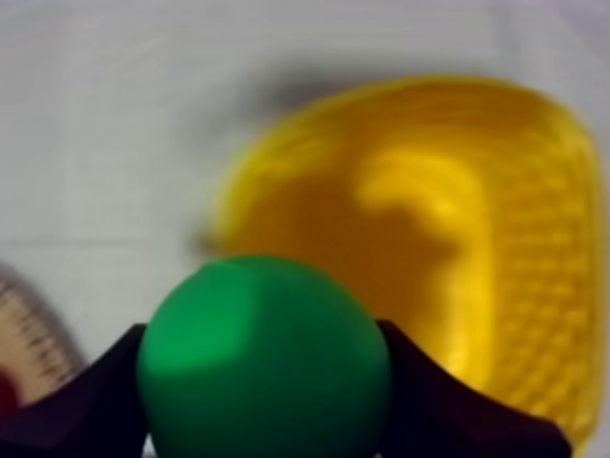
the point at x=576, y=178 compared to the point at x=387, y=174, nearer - the point at x=576, y=178
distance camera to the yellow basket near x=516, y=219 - 10.4 in
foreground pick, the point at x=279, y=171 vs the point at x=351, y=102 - the point at x=351, y=102
